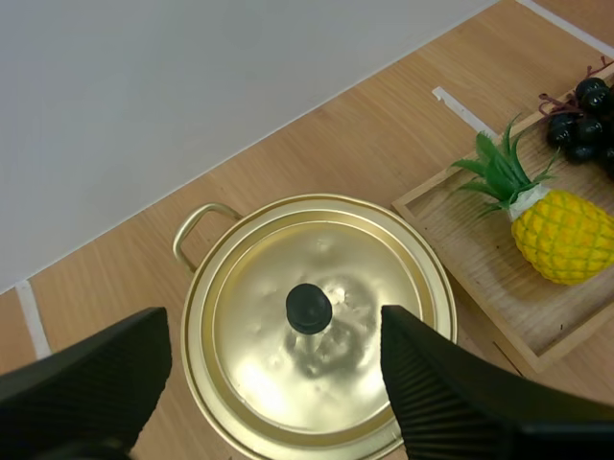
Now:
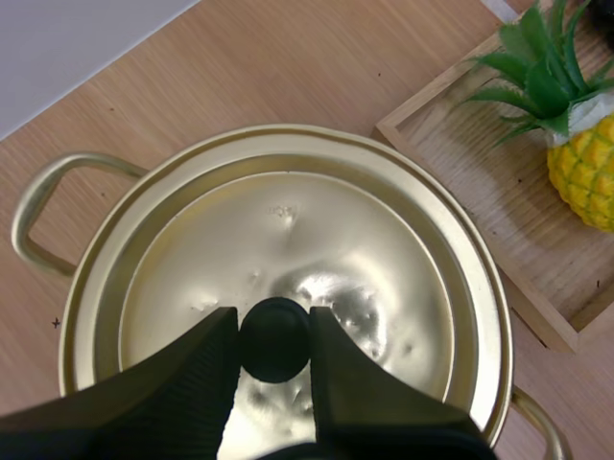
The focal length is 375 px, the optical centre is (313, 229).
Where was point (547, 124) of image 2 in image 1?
[503, 204]
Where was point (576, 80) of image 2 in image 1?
[520, 177]
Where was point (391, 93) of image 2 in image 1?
[407, 185]
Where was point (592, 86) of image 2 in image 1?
[533, 181]
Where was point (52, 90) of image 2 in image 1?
[188, 175]
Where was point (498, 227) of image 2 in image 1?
[481, 278]
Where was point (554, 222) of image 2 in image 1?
[525, 278]
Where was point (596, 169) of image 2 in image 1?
[536, 234]
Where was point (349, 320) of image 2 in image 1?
[355, 309]
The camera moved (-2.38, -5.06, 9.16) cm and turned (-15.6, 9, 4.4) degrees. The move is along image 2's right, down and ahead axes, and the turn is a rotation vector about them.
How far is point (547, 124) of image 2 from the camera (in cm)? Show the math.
Same point in image 1: (503, 204)
Lens distortion: small
Without the rotation = (503, 204) rotated by (15.6, -9, -4.4) degrees = (436, 89)
Parallax in x = 436 - 547 = -111 px
Pixels from centre = 436 - 313 = 123 px
Depth = (focal length * move right - pixels from centre * move ahead) / parallax = (375 * (-2.38) - 123 * 9.16) / (-111) = (-892.5 - 1126.68) / (-111) = -2019.18 / (-111) = 18.2 cm
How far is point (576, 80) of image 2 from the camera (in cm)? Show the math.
Same point in image 1: (520, 177)
Lens distortion: small
Without the rotation = (520, 177) rotated by (15.6, -9, -4.4) degrees = (453, 60)
Parallax in x = 453 - 576 = -123 px
Pixels from centre = 453 - 313 = 140 px
Depth = (focal length * move right - pixels from centre * move ahead) / parallax = (375 * (-2.38) - 140 * 9.16) / (-123) = (-892.5 - 1282.4) / (-123) = -2174.9 / (-123) = 17.7 cm
